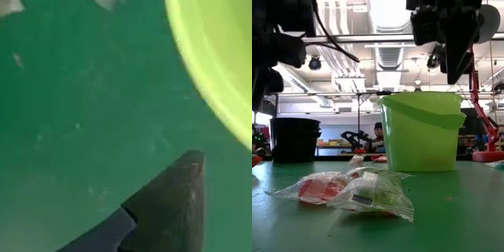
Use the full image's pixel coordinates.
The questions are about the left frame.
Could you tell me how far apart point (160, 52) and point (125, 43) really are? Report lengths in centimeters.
2.5 cm.
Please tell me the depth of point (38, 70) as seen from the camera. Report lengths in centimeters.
31.9 cm.
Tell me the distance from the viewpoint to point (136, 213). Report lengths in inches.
3.0 in.
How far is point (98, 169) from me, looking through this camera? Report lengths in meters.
0.313 m.
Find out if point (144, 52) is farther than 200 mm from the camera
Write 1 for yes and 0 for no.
1
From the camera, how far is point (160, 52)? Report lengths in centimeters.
26.9 cm.
